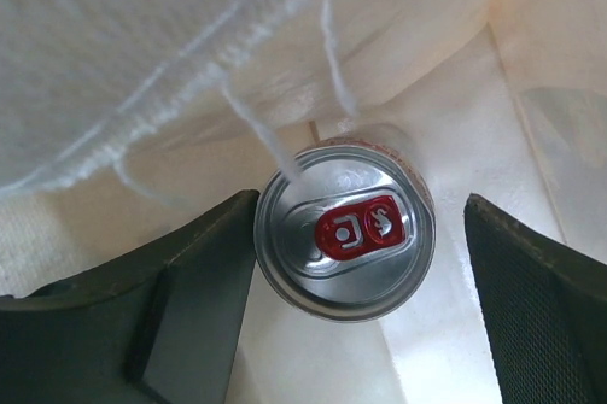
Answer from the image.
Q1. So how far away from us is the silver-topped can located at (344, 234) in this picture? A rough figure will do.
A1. 14 cm or so.

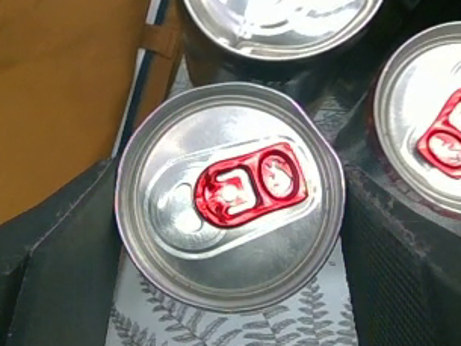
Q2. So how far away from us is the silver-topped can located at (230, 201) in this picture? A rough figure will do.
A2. 13 cm or so.

